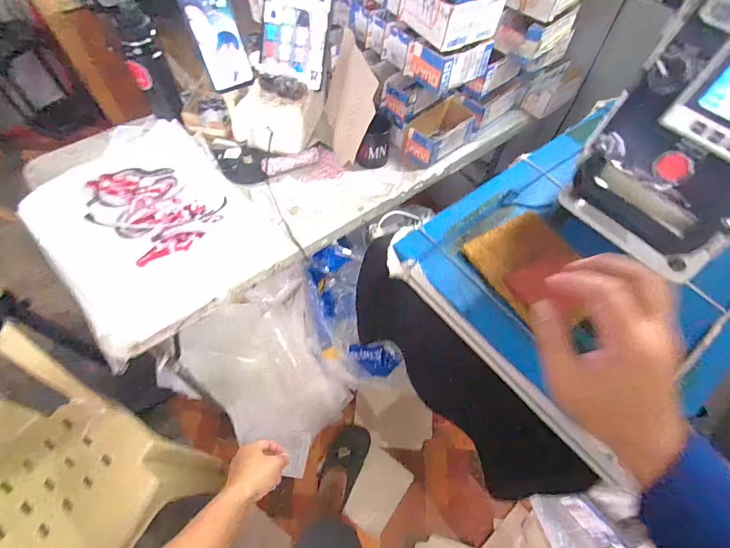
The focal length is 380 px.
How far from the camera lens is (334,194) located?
0.884m

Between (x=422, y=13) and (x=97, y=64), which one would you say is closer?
(x=422, y=13)

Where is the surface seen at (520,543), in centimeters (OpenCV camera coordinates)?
(47.2, 81.8, 113.6)

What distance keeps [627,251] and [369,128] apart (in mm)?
554

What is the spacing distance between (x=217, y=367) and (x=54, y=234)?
0.727m

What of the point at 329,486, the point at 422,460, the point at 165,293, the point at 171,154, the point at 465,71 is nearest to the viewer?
the point at 165,293

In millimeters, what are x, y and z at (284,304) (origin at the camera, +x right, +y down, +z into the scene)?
(-317, 121, 1481)

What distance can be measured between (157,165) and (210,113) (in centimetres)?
18.6

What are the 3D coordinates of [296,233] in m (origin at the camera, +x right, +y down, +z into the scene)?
(-0.145, -0.087, 0.800)

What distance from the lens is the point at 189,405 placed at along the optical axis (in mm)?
1308

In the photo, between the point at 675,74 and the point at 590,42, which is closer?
the point at 675,74

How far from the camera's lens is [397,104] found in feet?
2.872

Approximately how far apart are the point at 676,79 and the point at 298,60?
31.68 inches

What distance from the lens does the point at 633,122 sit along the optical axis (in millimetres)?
360

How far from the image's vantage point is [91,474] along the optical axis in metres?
0.858

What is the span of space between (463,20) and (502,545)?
1.412 meters

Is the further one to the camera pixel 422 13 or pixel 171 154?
pixel 171 154

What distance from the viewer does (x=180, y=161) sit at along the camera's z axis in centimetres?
91.4

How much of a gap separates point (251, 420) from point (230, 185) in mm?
807

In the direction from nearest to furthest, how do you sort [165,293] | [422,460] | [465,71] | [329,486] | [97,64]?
[165,293] → [465,71] → [329,486] → [422,460] → [97,64]

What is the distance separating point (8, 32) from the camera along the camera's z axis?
1.966m

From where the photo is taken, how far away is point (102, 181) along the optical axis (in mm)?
867

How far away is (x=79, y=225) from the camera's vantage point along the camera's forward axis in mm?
790
